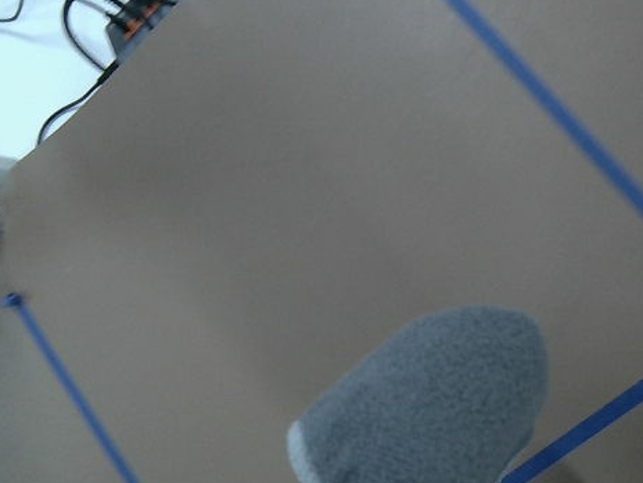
How far back from the lens is the surface at (185, 315)? (Unit: cm) Round it. Number only.
47
camera distance: the surface at (545, 74) less than the surface at (201, 151)? Reply YES or NO.
YES
Is the surface at (157, 265) nearer the camera than the surface at (582, 415), or is it the reverse?
surface at (582, 415)
please estimate depth for the surface at (24, 197)
(Unit: cm) Round it. Number only.
52
